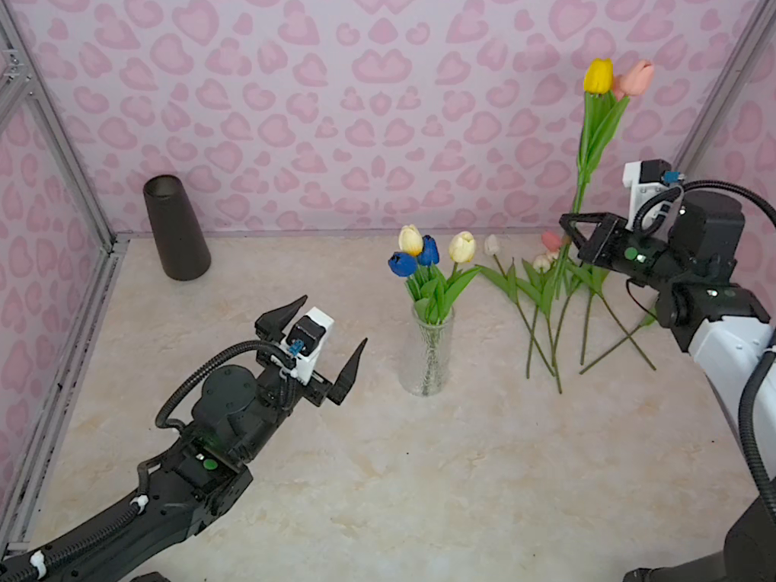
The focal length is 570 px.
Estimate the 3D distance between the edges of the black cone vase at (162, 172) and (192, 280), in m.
0.222
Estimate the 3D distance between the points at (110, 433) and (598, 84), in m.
0.900
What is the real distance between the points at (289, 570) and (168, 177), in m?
0.689
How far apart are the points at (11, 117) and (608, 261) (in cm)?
89.8
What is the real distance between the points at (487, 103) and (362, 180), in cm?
28.3
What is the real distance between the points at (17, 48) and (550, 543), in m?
1.119
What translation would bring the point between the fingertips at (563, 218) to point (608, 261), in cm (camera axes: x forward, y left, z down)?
-7.9, -2.8, 6.4
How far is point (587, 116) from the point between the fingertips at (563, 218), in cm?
14.0
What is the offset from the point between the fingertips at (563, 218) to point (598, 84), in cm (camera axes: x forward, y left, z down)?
-6.2, -2.3, -16.7
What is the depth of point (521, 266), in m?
1.175
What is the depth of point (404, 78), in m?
0.994
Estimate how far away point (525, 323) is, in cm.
108.0
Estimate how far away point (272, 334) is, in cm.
68.2
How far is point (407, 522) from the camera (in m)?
0.854
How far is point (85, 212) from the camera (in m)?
1.175
